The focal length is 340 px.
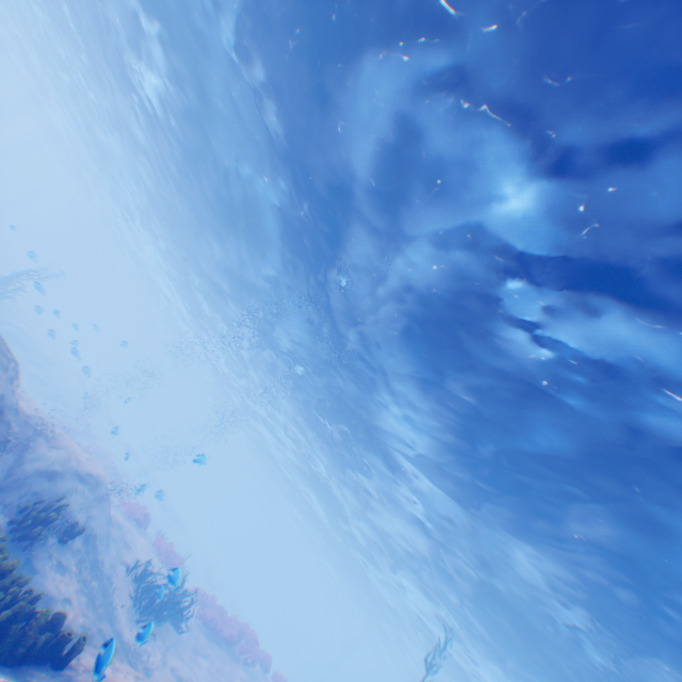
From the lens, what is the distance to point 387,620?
40.1 m

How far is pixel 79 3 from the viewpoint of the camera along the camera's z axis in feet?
64.9

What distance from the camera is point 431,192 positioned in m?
8.89

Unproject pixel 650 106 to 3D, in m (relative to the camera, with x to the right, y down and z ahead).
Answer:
(4.85, -3.68, 5.34)

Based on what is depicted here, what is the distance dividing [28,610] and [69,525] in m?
3.78

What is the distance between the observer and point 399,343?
42.5 ft

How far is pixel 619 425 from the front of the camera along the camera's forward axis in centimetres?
817

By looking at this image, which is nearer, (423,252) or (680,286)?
(680,286)

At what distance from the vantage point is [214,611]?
17.1 meters

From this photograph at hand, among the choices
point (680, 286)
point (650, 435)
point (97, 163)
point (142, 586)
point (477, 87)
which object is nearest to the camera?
point (680, 286)

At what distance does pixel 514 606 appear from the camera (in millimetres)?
16188

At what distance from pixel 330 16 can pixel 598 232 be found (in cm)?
826

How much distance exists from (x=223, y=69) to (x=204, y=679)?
21976 mm

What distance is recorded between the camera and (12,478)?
7.68 metres

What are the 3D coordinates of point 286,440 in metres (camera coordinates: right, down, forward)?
(-5.48, 9.95, 34.06)

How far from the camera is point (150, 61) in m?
16.7

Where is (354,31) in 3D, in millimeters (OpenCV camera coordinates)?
(325, -7553, 8320)

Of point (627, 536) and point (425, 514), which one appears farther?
point (425, 514)

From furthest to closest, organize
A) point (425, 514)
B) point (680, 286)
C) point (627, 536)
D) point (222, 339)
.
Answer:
point (222, 339), point (425, 514), point (627, 536), point (680, 286)

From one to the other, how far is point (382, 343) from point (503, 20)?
9.73 metres

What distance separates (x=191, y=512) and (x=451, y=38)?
79432 mm

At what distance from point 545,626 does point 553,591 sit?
129 inches

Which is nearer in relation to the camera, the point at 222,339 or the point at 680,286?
the point at 680,286
